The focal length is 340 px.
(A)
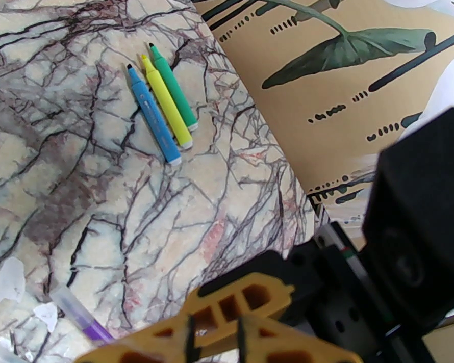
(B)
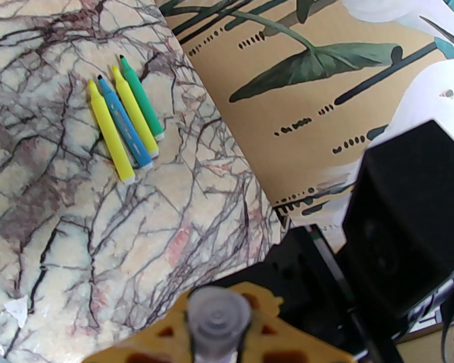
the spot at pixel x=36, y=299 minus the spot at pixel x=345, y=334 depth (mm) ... 92
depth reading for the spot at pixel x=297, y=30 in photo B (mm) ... 583
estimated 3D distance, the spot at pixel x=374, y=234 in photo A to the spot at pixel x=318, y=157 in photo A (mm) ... 616
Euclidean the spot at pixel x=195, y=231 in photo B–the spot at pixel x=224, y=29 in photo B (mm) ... 400
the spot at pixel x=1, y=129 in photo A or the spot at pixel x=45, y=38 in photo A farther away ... spot at pixel x=45, y=38 in photo A
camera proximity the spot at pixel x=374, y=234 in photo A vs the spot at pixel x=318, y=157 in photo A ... spot at pixel x=374, y=234 in photo A
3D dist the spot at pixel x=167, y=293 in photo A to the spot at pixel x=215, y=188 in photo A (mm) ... 158
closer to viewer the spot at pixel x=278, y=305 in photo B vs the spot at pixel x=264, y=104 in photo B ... spot at pixel x=278, y=305 in photo B
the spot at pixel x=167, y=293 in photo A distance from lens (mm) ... 306
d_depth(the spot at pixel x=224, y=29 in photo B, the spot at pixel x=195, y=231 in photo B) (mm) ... 180
